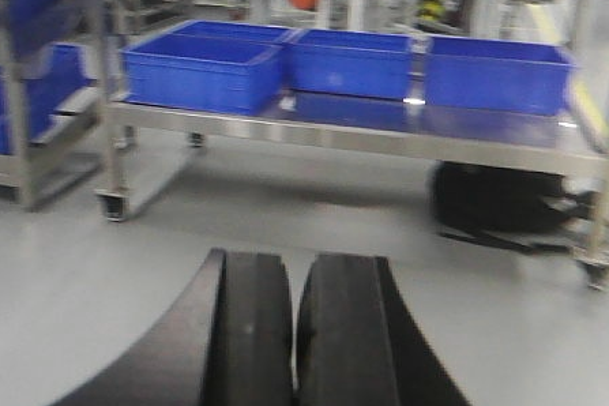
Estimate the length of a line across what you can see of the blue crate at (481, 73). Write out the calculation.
Actual size ≈ 41.3 cm
Edges: (427, 69), (567, 81)
Apparent size = √((567 − 427)² + (81 − 69)²) = 141 px
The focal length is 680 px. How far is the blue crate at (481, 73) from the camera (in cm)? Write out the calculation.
Depth = focal length × actual size / apparent size = 680 × 41.3 / 141 = 199.2 cm
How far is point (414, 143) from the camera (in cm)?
182.8
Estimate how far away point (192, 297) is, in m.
0.100
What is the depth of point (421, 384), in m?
0.082
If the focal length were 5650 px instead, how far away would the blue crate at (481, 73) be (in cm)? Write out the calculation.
Depth = focal length × actual size / apparent size = 5650 × 41.3 / 141 = 1654.9 cm
